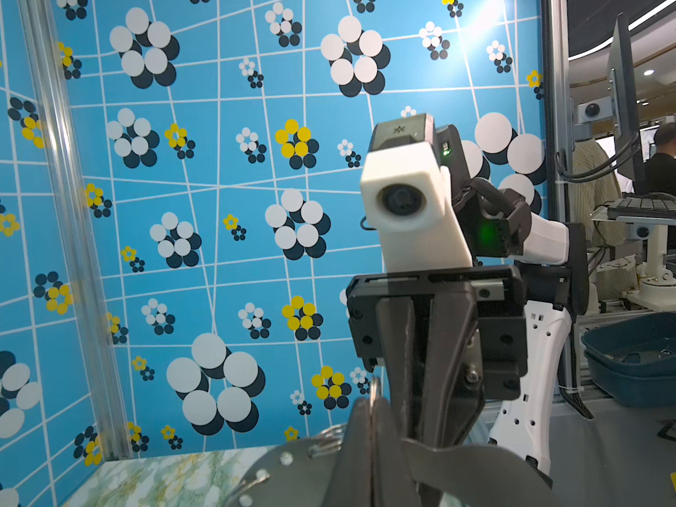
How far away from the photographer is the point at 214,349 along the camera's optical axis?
0.743 m

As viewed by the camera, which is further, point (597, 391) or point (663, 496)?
point (597, 391)

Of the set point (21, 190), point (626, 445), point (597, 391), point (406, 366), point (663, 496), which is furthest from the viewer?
point (597, 391)

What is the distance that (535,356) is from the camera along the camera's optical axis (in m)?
0.399

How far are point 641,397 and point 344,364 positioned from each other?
606 mm

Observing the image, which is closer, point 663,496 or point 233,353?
point 663,496

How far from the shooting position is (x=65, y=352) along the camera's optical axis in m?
0.691

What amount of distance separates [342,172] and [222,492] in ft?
1.949

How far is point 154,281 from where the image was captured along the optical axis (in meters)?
0.728

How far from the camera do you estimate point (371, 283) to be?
0.605 feet

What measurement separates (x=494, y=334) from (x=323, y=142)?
1.809 feet

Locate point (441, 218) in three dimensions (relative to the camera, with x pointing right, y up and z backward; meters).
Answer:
(0.051, 0.016, -0.147)

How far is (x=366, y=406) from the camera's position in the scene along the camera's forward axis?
3.43 inches

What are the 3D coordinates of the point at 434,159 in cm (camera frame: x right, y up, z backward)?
(4.4, 3.9, -13.4)

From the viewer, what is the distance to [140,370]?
766 mm

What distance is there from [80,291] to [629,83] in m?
1.058

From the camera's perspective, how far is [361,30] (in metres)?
0.600
